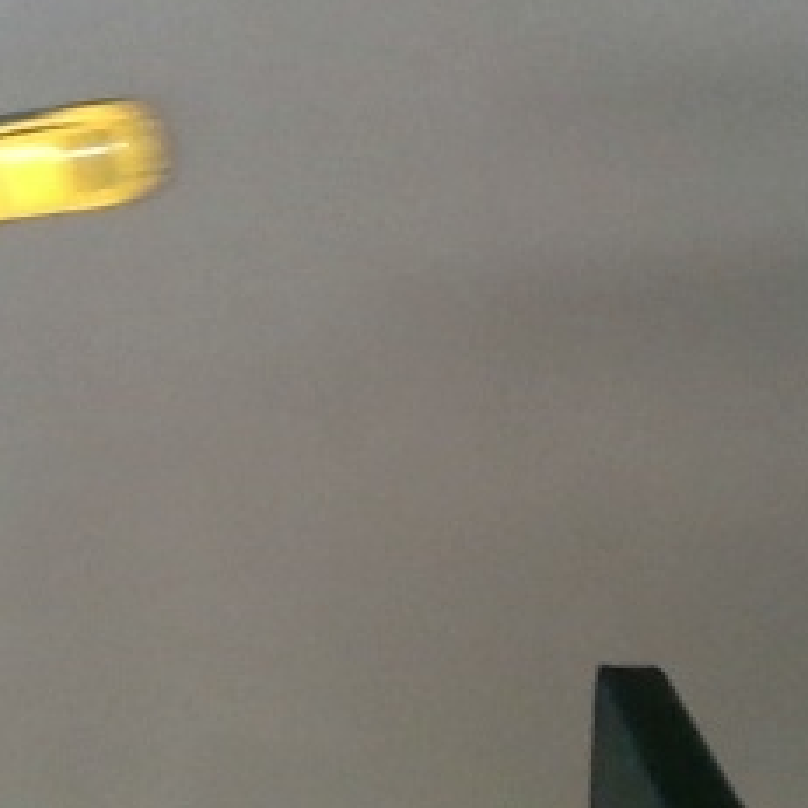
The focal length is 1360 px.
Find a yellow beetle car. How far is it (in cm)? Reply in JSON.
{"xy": [82, 159], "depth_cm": 61.4}
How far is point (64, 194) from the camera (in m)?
0.618
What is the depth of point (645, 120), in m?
0.602
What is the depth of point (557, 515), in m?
0.643
